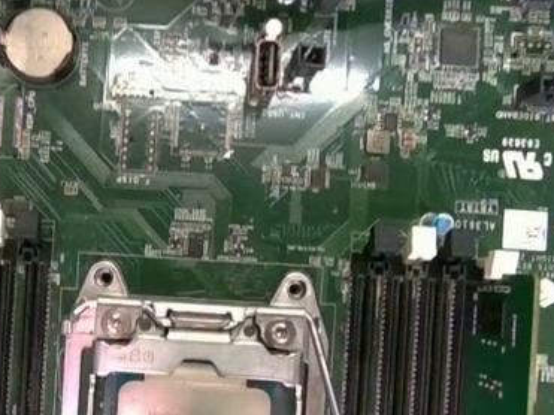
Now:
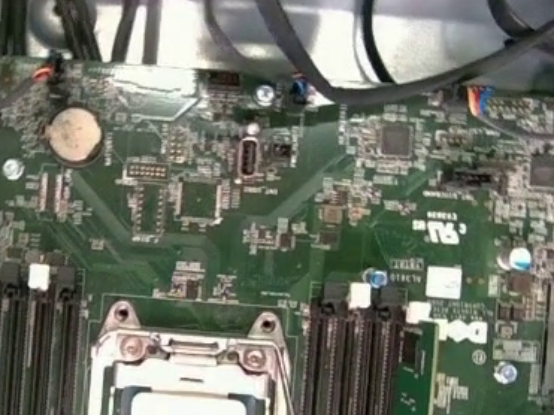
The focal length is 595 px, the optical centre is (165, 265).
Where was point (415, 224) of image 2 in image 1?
[487, 155]
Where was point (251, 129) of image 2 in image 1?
[271, 27]
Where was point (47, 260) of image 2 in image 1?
[4, 209]
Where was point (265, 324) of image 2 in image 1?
[292, 289]
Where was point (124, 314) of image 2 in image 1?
[107, 278]
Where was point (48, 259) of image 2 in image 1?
[6, 208]
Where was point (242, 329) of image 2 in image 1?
[263, 295]
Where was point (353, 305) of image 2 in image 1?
[413, 257]
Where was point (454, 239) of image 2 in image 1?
[537, 174]
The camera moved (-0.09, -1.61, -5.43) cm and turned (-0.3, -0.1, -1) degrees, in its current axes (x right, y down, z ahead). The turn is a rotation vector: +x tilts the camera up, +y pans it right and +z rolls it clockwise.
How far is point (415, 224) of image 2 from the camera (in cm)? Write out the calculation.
In image 1: (487, 155)
Lens distortion: small
Corrected for the turn = (487, 155) rotated by (0.3, 0.1, 1) degrees = (491, 157)
Shift in x = 491 - 415 = 76 px
Pixels from centre = 491 - 165 = 326 px
Depth = (focal length * move right - pixels from centre * move ahead) / shift = (595 * (-0.09) - 326 * (-5.43)) / 76 = (-53.55 - (-1770.18)) / 76 = 1716.63 / 76 = 22.6 cm
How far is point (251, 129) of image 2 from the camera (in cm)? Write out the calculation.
In image 1: (271, 27)
Lens distortion: small
Corrected for the turn = (271, 27) rotated by (0.3, 0.1, 1) degrees = (276, 25)
Shift in y = 25 - 129 = -104 px
Pixels from centre = 25 - 265 = -240 px
Depth = (focal length * move down - pixels from centre * move ahead) / shift = (595 * (-1.61) - (-240) * (-5.43)) / (-104) = (-957.95 - 1303.2) / (-104) = -2261.15 / (-104) = 21.7 cm
